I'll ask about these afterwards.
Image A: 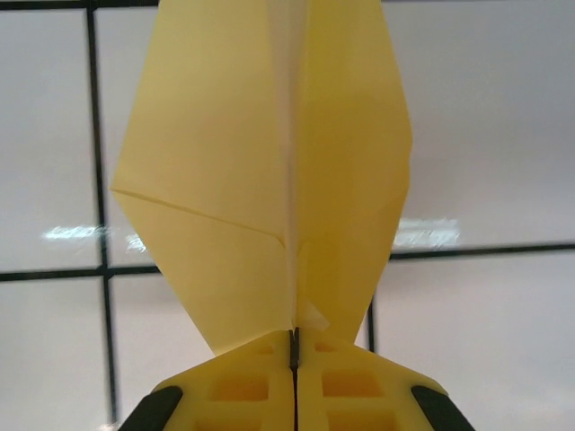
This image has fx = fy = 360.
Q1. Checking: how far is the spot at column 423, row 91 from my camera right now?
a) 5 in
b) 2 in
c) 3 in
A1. a)

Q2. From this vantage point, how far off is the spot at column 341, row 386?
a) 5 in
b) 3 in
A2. b)

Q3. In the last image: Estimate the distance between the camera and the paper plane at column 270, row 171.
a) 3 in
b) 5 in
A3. b)

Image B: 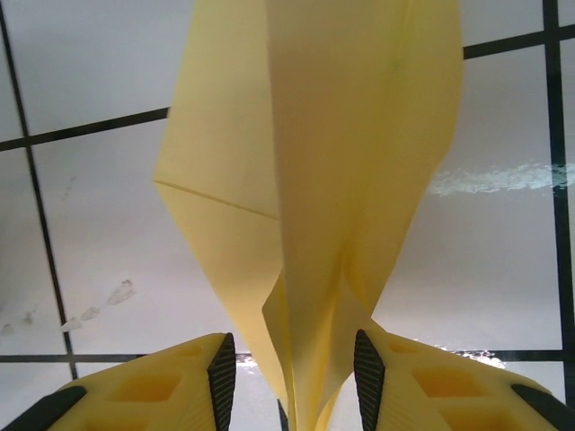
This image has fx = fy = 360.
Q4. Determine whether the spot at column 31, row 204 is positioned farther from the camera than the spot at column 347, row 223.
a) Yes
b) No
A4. a)

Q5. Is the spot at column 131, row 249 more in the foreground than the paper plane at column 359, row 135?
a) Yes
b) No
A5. b)

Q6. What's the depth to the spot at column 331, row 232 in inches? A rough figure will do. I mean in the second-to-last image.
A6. 5 in

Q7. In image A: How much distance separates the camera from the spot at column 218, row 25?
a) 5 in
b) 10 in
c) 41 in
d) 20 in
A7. a)

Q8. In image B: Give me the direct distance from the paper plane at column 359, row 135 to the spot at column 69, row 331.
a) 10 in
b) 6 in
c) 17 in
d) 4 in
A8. b)

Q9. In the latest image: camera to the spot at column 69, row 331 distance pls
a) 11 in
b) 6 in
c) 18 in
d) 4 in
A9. b)

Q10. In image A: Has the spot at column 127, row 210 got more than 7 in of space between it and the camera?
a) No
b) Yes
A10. a)

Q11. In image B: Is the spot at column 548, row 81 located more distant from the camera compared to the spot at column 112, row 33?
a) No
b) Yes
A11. a)

